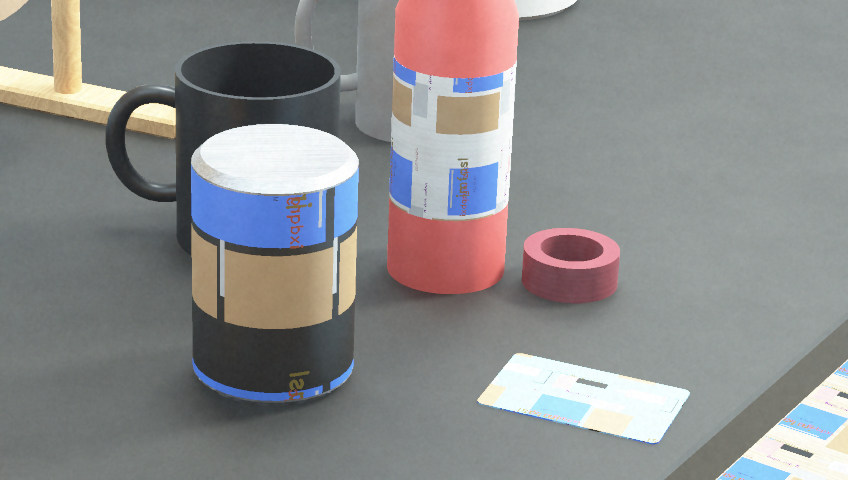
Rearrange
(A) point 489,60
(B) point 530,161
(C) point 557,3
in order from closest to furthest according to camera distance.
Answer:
(A) point 489,60 → (B) point 530,161 → (C) point 557,3

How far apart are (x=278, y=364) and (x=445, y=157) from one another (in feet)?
0.500

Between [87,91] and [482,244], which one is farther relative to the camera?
[87,91]

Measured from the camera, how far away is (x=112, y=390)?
1.005 m

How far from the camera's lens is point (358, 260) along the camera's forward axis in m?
1.139

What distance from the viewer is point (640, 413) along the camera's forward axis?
1.002m

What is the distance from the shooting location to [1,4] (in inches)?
46.64

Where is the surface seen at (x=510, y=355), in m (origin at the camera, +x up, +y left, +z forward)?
(-0.055, -0.041, 1.050)

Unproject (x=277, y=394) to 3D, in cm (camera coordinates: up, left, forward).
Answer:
(-6.9, 6.5, 99.1)

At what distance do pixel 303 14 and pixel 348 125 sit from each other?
0.075m

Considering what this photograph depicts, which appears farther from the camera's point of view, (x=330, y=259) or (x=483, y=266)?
(x=483, y=266)

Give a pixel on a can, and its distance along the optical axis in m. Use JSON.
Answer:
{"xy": [273, 263], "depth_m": 0.963}

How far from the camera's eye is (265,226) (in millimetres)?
956

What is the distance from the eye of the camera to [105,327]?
1061mm

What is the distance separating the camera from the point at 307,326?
0.980 metres

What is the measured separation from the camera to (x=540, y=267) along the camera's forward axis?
1.102 metres

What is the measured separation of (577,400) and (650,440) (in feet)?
0.150

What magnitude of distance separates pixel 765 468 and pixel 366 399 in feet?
5.090
